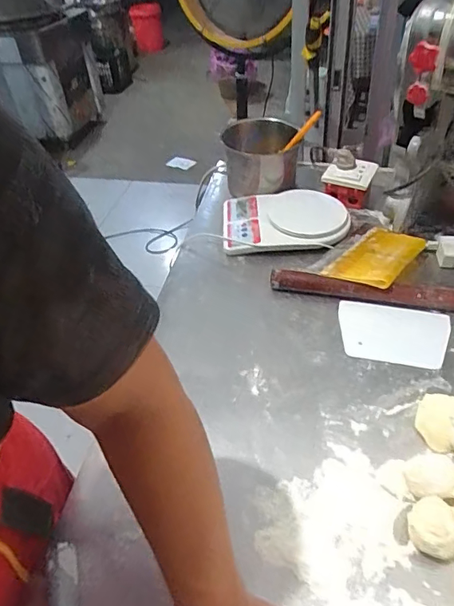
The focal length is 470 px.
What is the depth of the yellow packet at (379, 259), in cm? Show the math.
Endpoints: (321, 273), (426, 242)
Real span ≈ 17.0 cm
Span in pixels = √((426 - 321)² + (273 - 242)²) = 109 px
Distance from the camera = focal length × real span / span in pixels = 470 × 17.0 / 109 = 73.3 cm
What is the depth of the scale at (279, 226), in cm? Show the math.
Endpoints: (222, 226), (350, 216)
Real span ≈ 22.7 cm
Span in pixels = √((350 - 222)² + (226 - 216)²) = 128 px
Distance from the camera = focal length × real span / span in pixels = 470 × 22.7 / 128 = 83.4 cm
